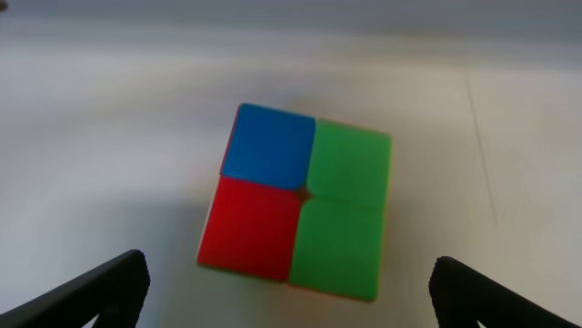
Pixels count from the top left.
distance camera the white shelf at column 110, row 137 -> 0.143 m
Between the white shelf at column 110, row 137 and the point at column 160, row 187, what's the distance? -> 0.036 m
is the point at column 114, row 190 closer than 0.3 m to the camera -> yes
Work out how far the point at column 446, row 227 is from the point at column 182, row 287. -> 0.126 m
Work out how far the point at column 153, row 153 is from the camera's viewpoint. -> 0.142 m
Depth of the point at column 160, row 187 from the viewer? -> 0.138 m
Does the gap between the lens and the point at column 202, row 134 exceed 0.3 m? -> no
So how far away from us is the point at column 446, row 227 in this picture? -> 0.145 m
